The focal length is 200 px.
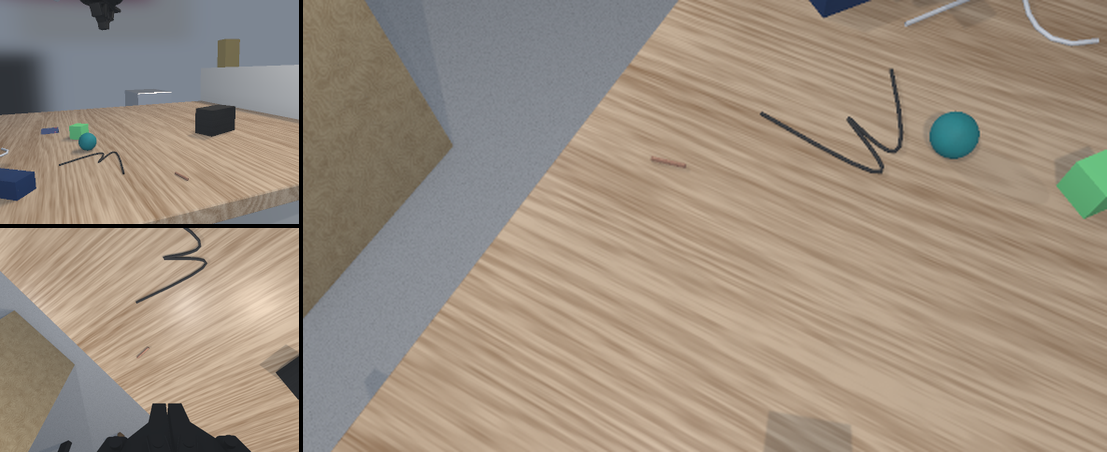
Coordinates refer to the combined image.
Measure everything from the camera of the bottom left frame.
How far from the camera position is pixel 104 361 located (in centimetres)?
40.5

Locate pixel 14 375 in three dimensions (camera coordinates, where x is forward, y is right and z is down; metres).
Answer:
(1.077, -0.740, 0.194)

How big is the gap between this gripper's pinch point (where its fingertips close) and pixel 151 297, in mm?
264

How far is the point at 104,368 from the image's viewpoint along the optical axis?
1.360 feet

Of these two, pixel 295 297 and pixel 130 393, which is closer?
pixel 295 297

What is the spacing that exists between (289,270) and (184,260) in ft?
0.55

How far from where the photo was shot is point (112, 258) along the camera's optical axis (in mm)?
303

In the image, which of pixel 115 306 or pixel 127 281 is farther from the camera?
pixel 115 306

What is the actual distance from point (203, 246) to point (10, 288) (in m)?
1.34

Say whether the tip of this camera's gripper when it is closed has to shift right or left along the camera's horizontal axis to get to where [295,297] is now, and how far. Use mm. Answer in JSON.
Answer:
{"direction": "right", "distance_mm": 240}

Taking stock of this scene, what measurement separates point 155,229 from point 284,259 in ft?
0.67

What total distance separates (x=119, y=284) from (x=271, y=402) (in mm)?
437

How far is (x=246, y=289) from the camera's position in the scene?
12.84 inches

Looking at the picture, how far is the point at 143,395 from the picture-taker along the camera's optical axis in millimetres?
455

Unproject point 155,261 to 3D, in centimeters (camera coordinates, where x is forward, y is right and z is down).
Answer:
(30.4, 1.0, -12.2)

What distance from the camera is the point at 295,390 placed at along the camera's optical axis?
0.36 m

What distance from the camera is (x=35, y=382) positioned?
1158 mm

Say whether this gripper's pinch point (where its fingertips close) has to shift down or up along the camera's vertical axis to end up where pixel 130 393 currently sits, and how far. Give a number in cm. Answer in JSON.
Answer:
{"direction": "down", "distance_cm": 8.9}

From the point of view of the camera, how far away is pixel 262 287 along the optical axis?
0.32 meters

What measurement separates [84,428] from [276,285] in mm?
2065

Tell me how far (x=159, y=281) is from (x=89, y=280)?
11.5cm

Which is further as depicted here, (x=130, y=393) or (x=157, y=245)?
(x=130, y=393)

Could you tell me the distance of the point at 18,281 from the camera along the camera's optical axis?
321mm

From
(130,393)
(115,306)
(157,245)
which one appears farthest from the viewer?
(130,393)

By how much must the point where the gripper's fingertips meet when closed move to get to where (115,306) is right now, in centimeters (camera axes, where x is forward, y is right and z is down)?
(24.9, -6.7, -9.4)

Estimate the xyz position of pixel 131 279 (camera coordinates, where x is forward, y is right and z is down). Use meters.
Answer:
(0.318, -0.029, -0.099)

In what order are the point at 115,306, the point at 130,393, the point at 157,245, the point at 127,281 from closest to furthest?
the point at 157,245
the point at 127,281
the point at 115,306
the point at 130,393
